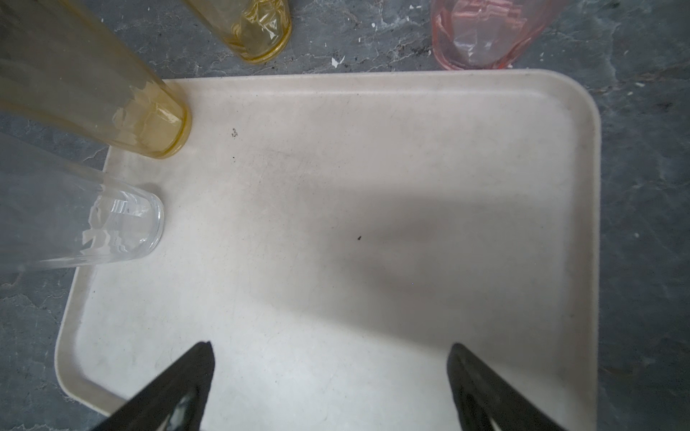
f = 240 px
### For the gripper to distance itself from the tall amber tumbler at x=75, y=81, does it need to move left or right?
right

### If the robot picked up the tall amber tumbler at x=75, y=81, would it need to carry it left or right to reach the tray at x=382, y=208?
right

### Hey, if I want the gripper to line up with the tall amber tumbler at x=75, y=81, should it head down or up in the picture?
up

